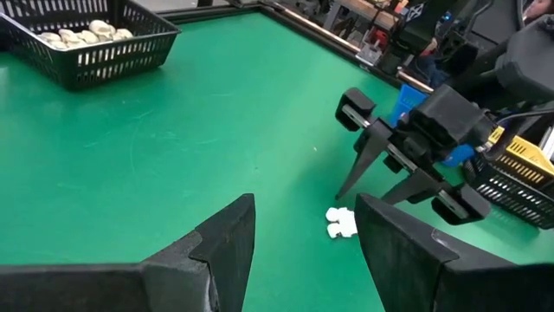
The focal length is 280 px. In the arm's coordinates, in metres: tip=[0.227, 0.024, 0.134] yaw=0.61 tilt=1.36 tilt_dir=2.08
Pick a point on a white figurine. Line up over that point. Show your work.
White figurine: pixel (341, 226)
Where the gripper would land: below the image
Offset right in the image: about 0.098 m
Offset up in the image: about 0.111 m
Image right, in the arm's axes = (cos(yaw), sin(yaw)) = (cos(0.61), sin(0.61)) = (0.820, 0.573)
Image up, in the arm's axes = (-sin(yaw), cos(yaw)) = (-0.573, 0.820)
Move = offset right * image right + offset up * image up = 0.098 * (0.820, 0.573) + 0.111 * (-0.573, 0.820) = (0.017, 0.147) m
Target = tip + move = (0.227, 0.024) + (0.017, 0.147) = (0.244, 0.171) m
Length of the move = sqrt(0.017^2 + 0.147^2) = 0.148 m
Lined up already (within 0.02 m)? 0.148 >= 0.02, so no
